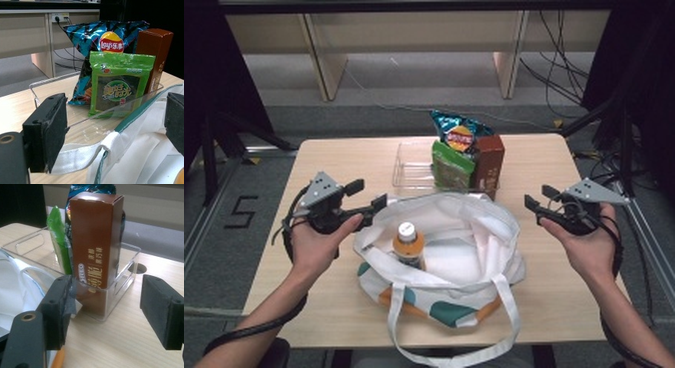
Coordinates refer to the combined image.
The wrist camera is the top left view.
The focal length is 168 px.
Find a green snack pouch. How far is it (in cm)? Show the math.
Position in the image: (119, 85)
Edge pixels: (92, 83), (145, 84)
Size in the image = sqrt((145 - 92)^2 + (84 - 83)^2) = 53 px
True size: about 10.3 cm
Distance = focal length * true size / size in the image = 168 * 10.3 / 53 = 32.6 cm
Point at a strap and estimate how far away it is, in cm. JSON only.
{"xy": [82, 155], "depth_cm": 17.9}
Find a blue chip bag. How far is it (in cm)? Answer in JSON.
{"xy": [102, 42], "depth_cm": 32.6}
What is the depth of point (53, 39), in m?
1.56
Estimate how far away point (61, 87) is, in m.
0.47
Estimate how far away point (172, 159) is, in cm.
29.1
